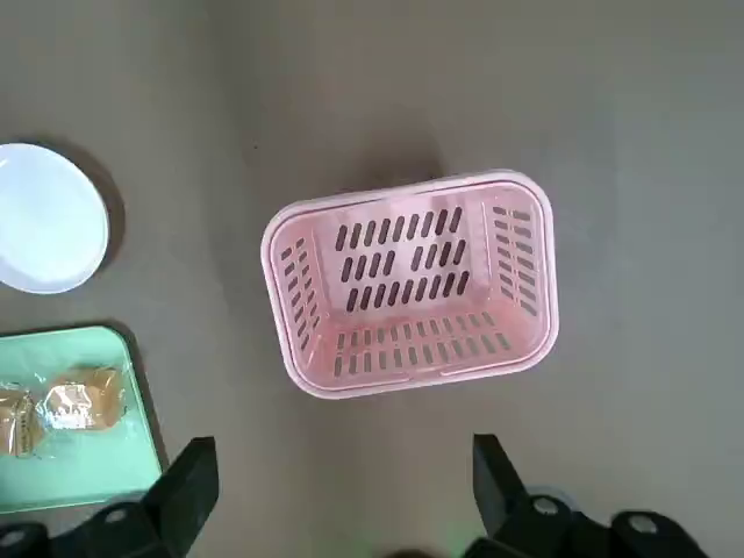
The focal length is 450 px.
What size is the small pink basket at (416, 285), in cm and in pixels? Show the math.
Physical size ~ 27.4 cm
Edges: (272, 306), (554, 264)
Apparent size = sqrt((554 - 272)**2 + (306 - 264)**2) = 285 px
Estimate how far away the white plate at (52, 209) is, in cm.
56.5
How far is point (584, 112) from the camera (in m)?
0.54
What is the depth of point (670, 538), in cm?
8.6
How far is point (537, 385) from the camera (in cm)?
62.0
